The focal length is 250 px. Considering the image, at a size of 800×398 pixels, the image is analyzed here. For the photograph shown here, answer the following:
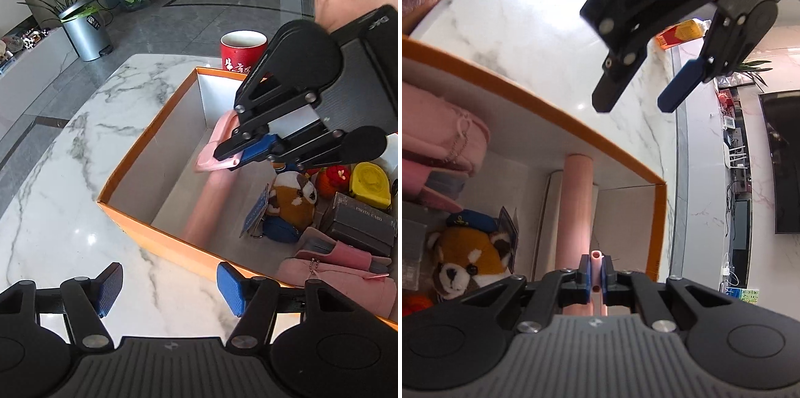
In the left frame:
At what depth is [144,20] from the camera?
67.57 inches

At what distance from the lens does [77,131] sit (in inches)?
17.41

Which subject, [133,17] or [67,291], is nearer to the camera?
[67,291]

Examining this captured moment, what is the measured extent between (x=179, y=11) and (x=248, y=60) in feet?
6.26

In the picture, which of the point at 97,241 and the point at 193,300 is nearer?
the point at 193,300

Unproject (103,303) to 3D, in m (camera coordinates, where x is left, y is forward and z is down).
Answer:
(0.040, 0.096, 0.044)

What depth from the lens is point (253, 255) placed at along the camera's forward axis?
0.28 metres

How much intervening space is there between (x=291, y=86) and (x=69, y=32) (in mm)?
1757

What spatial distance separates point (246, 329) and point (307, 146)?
6.01 inches

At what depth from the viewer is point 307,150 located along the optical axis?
0.593 feet

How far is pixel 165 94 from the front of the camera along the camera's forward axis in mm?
453

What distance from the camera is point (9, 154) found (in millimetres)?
1104

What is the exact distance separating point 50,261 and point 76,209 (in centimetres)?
8.9

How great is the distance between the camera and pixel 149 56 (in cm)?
55.2

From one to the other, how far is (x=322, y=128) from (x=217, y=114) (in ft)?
0.69

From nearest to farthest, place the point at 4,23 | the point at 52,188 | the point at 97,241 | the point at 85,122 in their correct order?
the point at 97,241 < the point at 52,188 < the point at 85,122 < the point at 4,23

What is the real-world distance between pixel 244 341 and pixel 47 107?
160.4cm

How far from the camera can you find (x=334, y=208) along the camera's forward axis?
233mm

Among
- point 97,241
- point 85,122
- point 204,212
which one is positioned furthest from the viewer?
point 85,122

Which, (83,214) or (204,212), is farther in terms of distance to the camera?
(83,214)

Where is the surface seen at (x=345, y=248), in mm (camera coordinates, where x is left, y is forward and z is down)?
(-134, 200, 43)

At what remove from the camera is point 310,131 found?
17.4 cm

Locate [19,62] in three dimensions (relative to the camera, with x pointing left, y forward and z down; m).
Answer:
(1.082, 1.114, -0.876)
